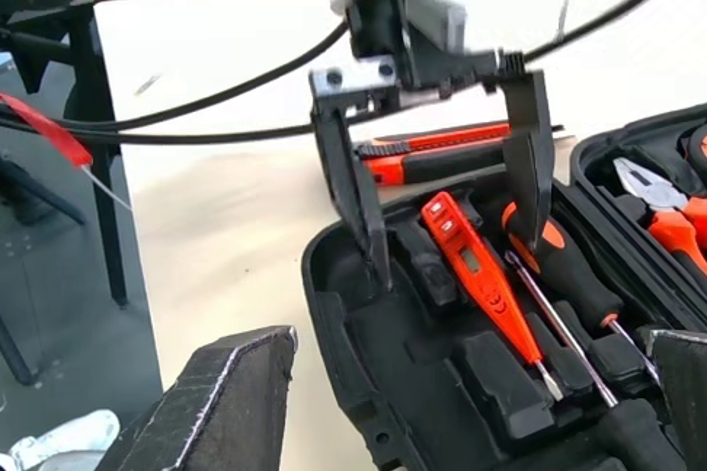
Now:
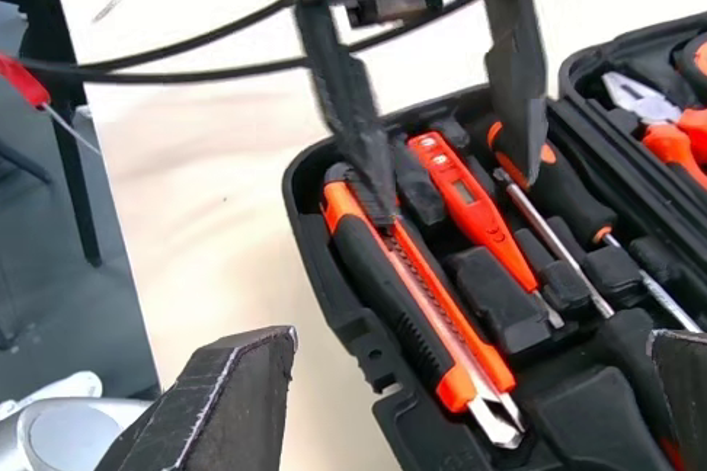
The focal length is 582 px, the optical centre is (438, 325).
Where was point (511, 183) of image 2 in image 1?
[522, 267]
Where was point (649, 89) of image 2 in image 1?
[657, 175]
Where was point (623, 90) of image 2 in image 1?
[632, 176]
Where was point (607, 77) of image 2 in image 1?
[617, 163]
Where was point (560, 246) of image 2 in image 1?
[567, 332]
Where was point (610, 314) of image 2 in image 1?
[614, 403]
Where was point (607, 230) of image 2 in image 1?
[613, 316]
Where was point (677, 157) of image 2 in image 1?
[682, 246]
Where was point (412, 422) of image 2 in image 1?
out of view
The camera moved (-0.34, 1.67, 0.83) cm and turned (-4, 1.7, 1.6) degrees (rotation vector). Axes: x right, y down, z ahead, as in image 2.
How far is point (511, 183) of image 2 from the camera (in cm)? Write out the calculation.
Same point in image 1: (522, 267)
Lens distortion: small
With the camera's turn undone = (522, 267) rotated by (4, -1.7, -1.6) degrees = (503, 224)
Disparity in y = 224 - 183 = 41 px
Pixels from centre = 224 - 325 = -101 px
Depth = (focal length × move down - pixels from centre × move ahead) / disparity = (582 × 1.67 - (-101) × 0.83) / 41 = (971.94 - (-83.83)) / 41 = 1055.77 / 41 = 25.8 cm
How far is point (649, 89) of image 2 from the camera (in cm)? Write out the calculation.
Same point in image 1: (657, 175)
Lens distortion: small
With the camera's turn undone = (657, 175) rotated by (4, -1.7, -1.6) degrees = (637, 127)
Disparity in y = 127 - 89 = 38 px
Pixels from centre = 127 - 325 = -198 px
Depth = (focal length × move down - pixels from centre × move ahead) / disparity = (582 × 1.67 - (-198) × 0.83) / 38 = (971.94 - (-164.34)) / 38 = 1136.28 / 38 = 29.9 cm
